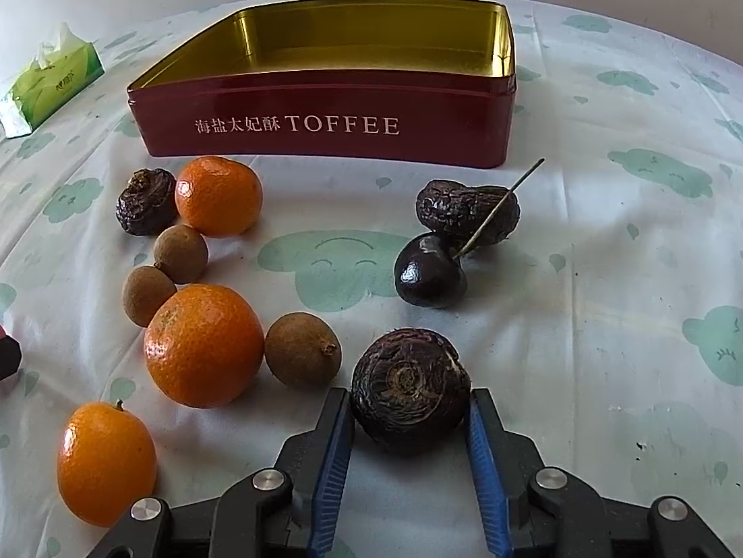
1. Does the dark wrinkled fruit near (408, 383) measure wider than 8.5cm across?
no
2. How far away does the dark wrinkled fruit near (408, 383) sit from the point where this was shot? A rough figure will do.
11cm
